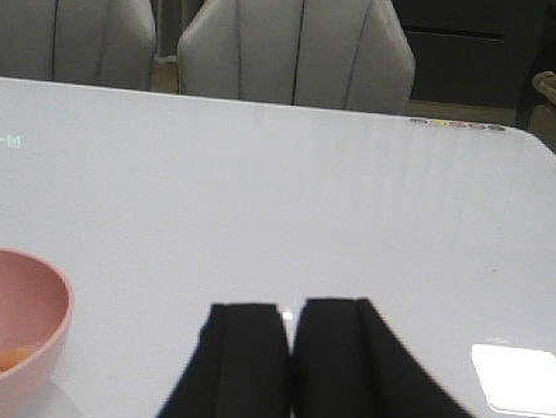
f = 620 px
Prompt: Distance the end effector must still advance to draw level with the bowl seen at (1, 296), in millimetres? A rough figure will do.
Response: 234

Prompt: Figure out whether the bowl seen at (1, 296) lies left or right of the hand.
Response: left

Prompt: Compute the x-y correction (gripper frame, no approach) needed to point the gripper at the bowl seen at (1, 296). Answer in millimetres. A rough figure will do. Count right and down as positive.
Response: (-171, 131)

